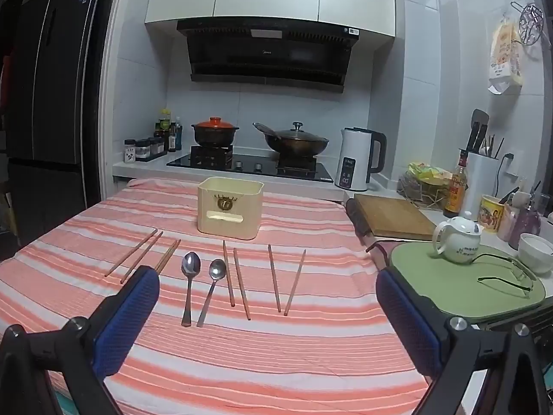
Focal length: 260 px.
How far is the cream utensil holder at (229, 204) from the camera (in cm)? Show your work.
Real size: about 16.4 cm
Edge pixels: (197, 204), (261, 211)
Size in pixels = sqrt((261 - 197)^2 + (211 - 204)^2) = 64 px
Distance = focal length * real size / size in pixels = 260 * 16.4 / 64 = 66.6 cm
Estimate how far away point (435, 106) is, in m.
0.950
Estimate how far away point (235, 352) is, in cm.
32.3
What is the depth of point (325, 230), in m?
0.744
